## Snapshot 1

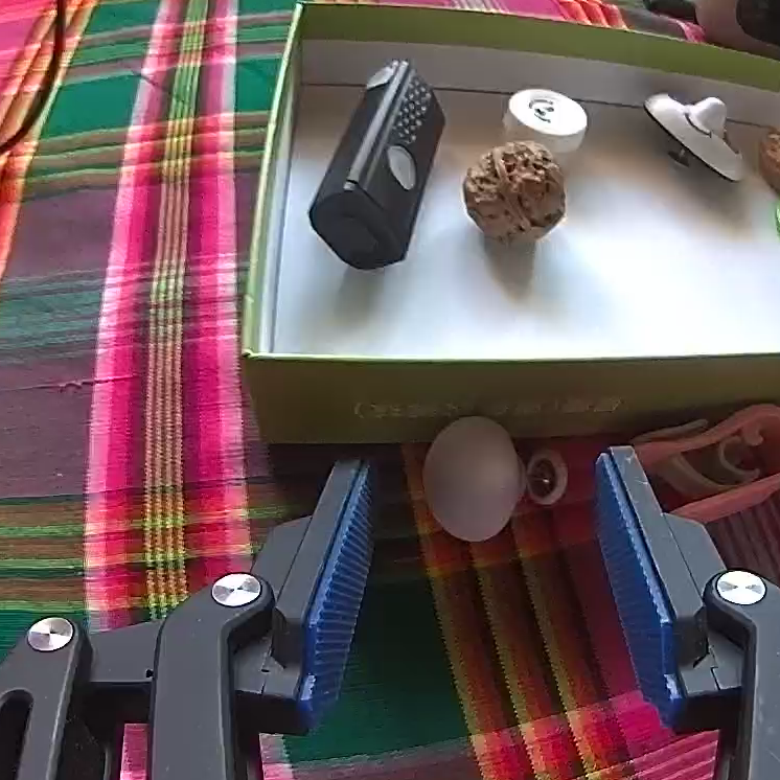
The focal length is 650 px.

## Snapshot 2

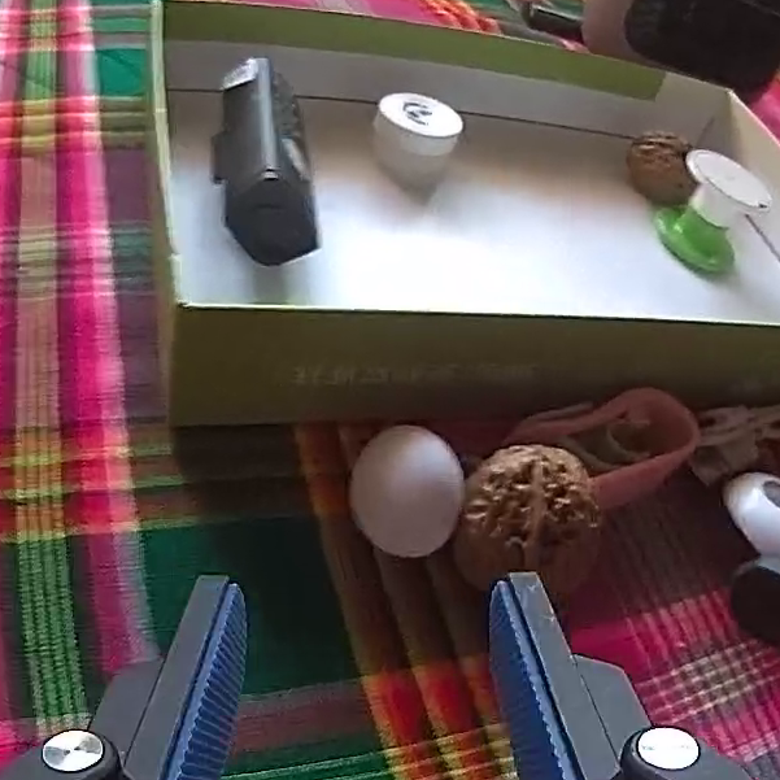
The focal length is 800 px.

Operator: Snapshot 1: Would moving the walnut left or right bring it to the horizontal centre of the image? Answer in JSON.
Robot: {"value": "left"}
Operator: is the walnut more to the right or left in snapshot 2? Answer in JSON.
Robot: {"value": "right"}
